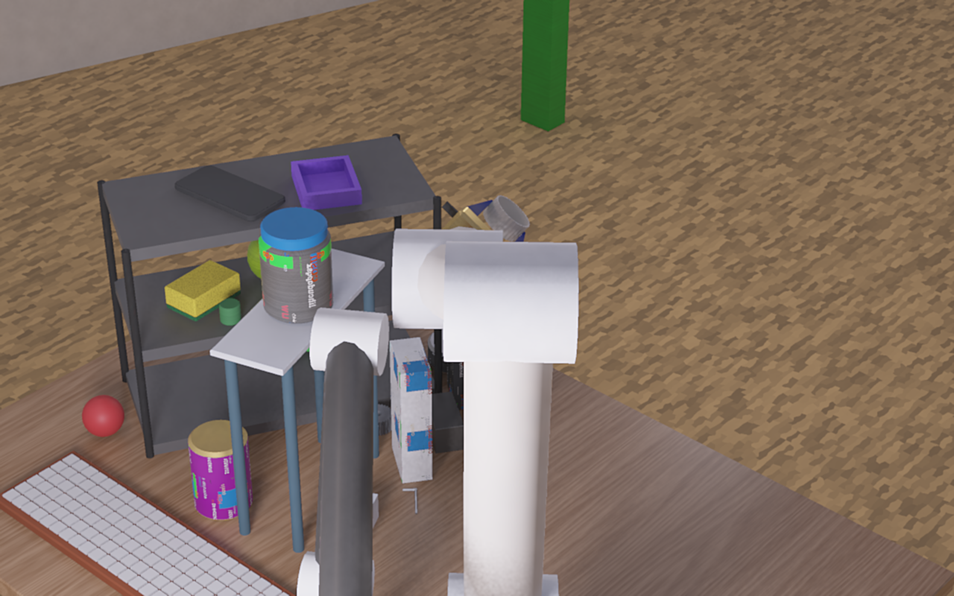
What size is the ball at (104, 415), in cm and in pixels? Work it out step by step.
Physical size ≈ 5.5 cm
Edge pixels: (82, 415), (124, 415)
Size in the image = 124 - 82 = 42 px
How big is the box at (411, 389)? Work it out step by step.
Physical size ≈ 19.1 cm
Edge pixels: (410, 338), (413, 481)
Size in the image = √((413 - 410)² + (481 - 338)²) = 143 px
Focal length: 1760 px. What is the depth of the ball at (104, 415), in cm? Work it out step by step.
Depth = focal length × physical size / size in the image = 1760 × 5.5 / 42 = 230.5 cm
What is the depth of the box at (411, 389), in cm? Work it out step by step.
Depth = focal length × physical size / size in the image = 1760 × 19.1 / 143 = 235.1 cm
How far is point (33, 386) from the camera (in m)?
3.647
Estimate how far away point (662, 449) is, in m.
2.360
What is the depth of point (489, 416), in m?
1.603
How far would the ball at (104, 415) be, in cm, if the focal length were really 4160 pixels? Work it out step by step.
Depth = focal length × physical size / size in the image = 4160 × 5.5 / 42 = 544.8 cm
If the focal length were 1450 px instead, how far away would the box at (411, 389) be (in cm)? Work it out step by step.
Depth = focal length × physical size / size in the image = 1450 × 19.1 / 143 = 193.7 cm
